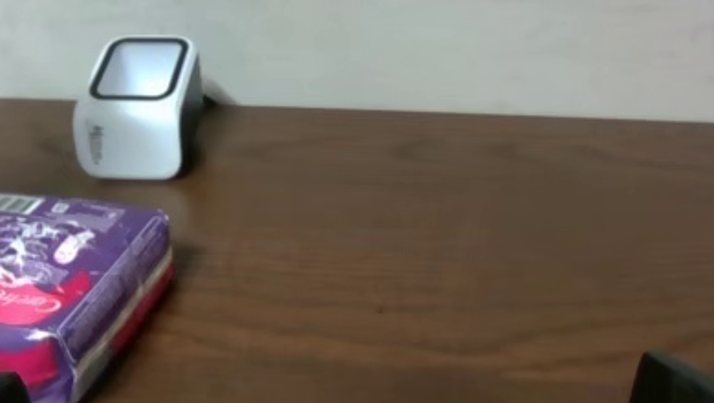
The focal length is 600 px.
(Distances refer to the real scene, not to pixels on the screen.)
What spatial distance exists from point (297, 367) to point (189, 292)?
0.308 ft

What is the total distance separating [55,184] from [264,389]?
0.283 m

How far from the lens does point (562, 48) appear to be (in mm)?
571

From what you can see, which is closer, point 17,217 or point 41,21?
point 17,217

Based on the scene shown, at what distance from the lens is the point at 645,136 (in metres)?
0.570

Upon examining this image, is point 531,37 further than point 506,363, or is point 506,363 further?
point 531,37

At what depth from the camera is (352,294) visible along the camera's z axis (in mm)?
368

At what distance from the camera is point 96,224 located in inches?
12.69

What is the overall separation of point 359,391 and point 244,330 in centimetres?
7.8

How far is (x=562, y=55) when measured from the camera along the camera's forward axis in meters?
0.574

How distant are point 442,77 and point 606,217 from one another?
21.8 cm

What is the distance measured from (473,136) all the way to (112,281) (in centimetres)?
37.1

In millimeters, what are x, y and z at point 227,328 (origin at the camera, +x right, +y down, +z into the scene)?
(-75, 73, 338)

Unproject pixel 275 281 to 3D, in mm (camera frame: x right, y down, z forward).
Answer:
(-52, 51, 376)

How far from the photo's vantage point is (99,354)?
0.940ft

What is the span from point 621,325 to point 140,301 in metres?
0.274

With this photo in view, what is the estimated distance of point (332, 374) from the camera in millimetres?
312

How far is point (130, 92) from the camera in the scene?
48.1cm

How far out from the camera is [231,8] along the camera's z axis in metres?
0.564

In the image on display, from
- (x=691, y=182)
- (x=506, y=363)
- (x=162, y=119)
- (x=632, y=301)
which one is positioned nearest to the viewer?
(x=506, y=363)

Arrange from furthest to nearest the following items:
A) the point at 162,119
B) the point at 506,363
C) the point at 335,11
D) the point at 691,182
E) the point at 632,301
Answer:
the point at 335,11, the point at 691,182, the point at 162,119, the point at 632,301, the point at 506,363

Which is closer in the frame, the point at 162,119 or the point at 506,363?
the point at 506,363

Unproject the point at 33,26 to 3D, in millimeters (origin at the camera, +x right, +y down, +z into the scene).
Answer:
(-329, -178, 582)
